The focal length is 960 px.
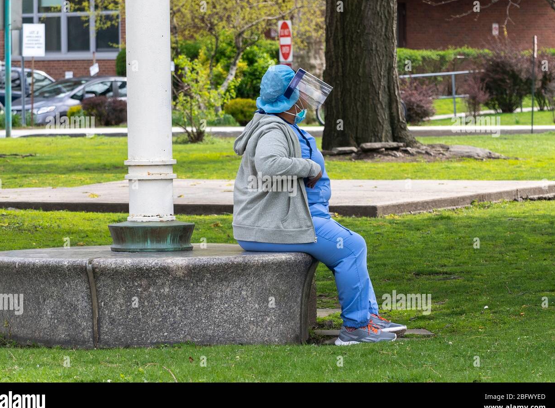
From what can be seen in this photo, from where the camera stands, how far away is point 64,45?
3999cm

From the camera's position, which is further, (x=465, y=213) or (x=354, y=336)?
(x=465, y=213)

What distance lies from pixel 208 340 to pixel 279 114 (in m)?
1.41

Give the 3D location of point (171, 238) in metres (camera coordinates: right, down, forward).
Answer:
(-0.61, 0.20, 5.54)

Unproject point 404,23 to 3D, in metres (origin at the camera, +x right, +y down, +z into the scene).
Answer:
(5.20, -7.41, 39.54)

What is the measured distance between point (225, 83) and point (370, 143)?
14468 millimetres

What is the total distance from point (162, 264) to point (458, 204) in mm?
6861

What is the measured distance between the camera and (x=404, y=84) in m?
29.0

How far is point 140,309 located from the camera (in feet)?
16.8

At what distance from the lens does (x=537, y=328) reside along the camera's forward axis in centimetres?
572

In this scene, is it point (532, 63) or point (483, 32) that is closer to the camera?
point (532, 63)

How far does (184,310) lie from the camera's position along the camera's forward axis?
5176 millimetres

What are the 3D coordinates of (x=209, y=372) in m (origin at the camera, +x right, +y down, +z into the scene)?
(-0.31, 0.77, 4.38)

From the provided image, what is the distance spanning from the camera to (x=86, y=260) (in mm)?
5119

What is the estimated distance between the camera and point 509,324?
5.97 metres

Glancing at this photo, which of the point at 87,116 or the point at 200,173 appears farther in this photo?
the point at 87,116

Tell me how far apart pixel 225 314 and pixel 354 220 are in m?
5.00

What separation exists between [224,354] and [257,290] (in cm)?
53

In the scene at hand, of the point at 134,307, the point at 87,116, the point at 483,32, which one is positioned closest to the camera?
the point at 134,307

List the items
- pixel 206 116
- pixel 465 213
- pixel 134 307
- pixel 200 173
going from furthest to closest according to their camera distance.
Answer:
1. pixel 206 116
2. pixel 200 173
3. pixel 465 213
4. pixel 134 307

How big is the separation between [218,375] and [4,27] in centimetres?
2110

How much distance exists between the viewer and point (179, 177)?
1407 centimetres

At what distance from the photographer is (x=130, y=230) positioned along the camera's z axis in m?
5.49
